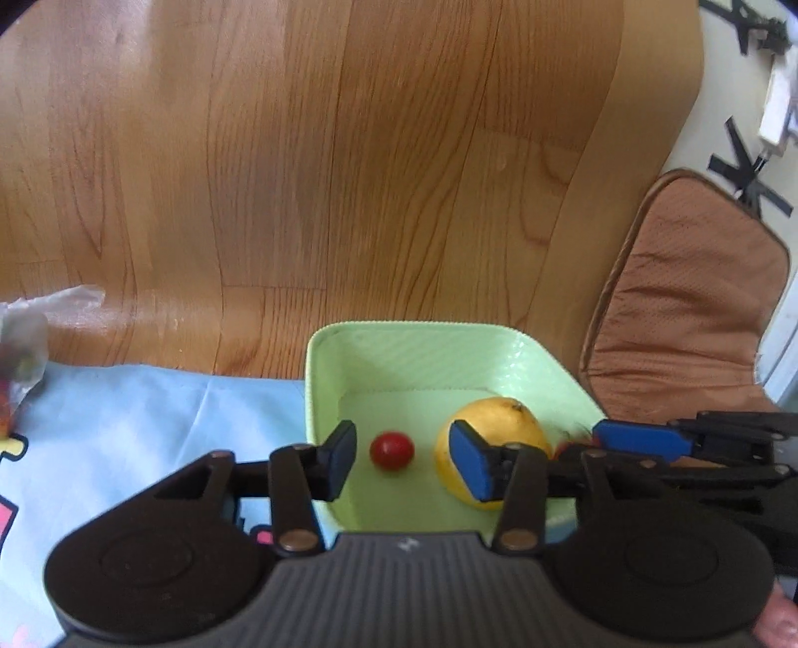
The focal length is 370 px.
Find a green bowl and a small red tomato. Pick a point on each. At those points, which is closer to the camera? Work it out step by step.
Green bowl: at (424, 345), depth ≈ 27.9 cm
Small red tomato: at (391, 450), depth ≈ 21.6 cm
Depths: 21.6 < 27.9
Answer: small red tomato
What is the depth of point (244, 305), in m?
0.29
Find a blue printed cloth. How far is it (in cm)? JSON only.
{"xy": [149, 413], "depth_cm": 21.0}
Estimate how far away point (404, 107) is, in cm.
20.2
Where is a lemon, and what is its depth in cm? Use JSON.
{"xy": [504, 418], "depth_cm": 18.1}
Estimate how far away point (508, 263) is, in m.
0.30
